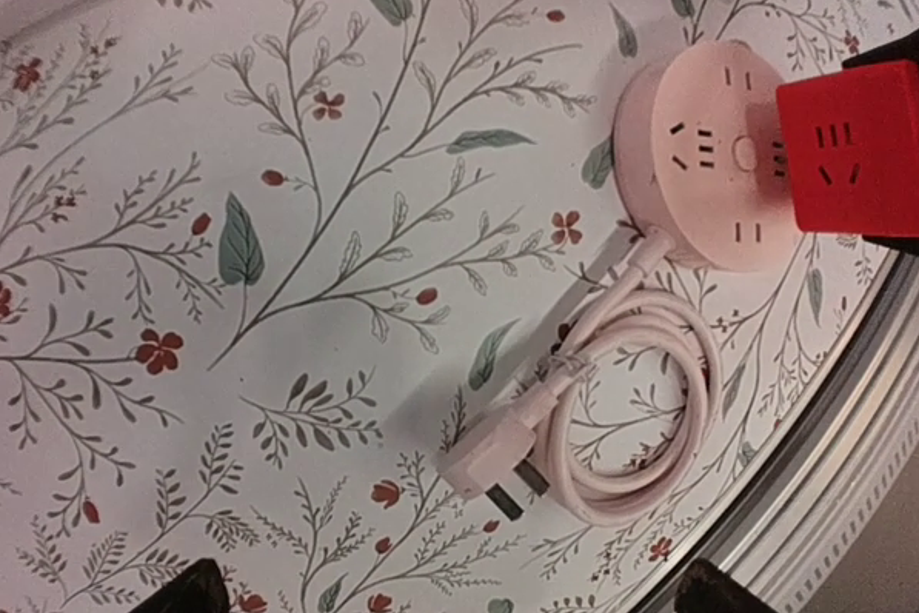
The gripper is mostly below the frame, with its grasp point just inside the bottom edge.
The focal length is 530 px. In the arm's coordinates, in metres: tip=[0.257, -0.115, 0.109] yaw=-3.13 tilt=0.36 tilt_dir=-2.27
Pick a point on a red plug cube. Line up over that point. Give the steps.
Red plug cube: at (864, 128)
Where the gripper would land: (383, 420)
Offset right in the image ~ 0.148 m
Offset up in the image ~ 0.112 m
Image right, in the arm's axes = (cos(yaw), sin(yaw)) = (cos(-3.13), sin(-3.13)) = (-1.000, -0.012)
Image up, in the arm's axes = (-sin(yaw), cos(yaw)) = (0.012, -1.000)
Move = offset right * image right + offset up * image up = 0.148 * (-1.000, -0.012) + 0.112 * (0.012, -1.000) = (-0.147, -0.114) m
Target = tip + move = (0.257, -0.115) + (-0.147, -0.114) = (0.110, -0.229) m
Length of the move = sqrt((-0.147)**2 + (-0.114)**2) = 0.186 m
Lined up to begin with (within 0.02 m)? 0.186 >= 0.02, so no
